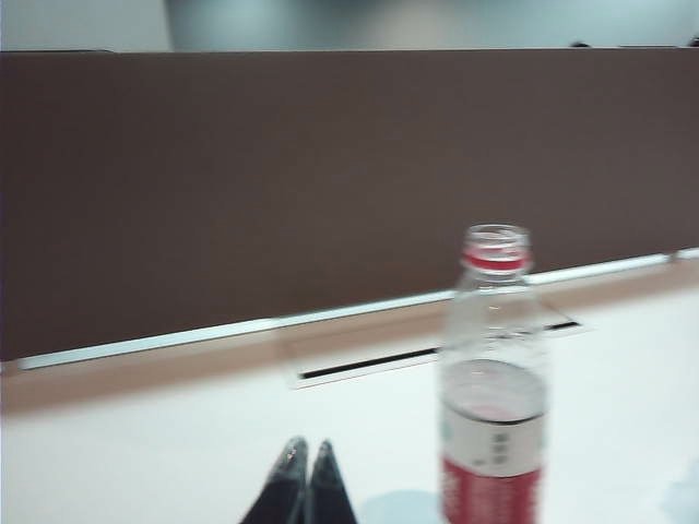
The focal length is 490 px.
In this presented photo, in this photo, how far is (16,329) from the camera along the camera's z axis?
57.4 centimetres

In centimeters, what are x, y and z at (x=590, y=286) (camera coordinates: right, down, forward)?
(36.1, 3.6, 77.6)

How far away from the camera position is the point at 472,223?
0.71 metres

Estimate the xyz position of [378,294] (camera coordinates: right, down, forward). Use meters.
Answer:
(0.028, 0.044, 0.707)

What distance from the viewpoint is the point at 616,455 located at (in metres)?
0.42

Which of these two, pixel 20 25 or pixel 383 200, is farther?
pixel 20 25

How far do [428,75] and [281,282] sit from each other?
1.050 ft

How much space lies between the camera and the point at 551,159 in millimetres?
709

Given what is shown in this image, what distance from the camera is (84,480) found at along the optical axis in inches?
16.53

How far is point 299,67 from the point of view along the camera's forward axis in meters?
0.56

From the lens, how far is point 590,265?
2.640ft

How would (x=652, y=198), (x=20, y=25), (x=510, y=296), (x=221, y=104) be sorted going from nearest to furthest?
(x=510, y=296)
(x=221, y=104)
(x=652, y=198)
(x=20, y=25)

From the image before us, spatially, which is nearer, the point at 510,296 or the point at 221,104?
the point at 510,296

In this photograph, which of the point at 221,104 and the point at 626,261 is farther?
the point at 626,261

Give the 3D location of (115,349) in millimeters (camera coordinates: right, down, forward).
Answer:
(-305, 108, 624)

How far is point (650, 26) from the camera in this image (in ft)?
9.90

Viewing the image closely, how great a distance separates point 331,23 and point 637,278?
235.1cm

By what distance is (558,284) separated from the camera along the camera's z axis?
2.593ft

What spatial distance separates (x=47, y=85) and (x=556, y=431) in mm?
596

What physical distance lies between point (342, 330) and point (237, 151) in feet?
0.87

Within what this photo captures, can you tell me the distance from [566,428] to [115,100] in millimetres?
554

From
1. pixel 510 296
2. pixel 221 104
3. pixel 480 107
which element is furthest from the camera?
pixel 480 107

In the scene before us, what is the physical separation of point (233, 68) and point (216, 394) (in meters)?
0.35
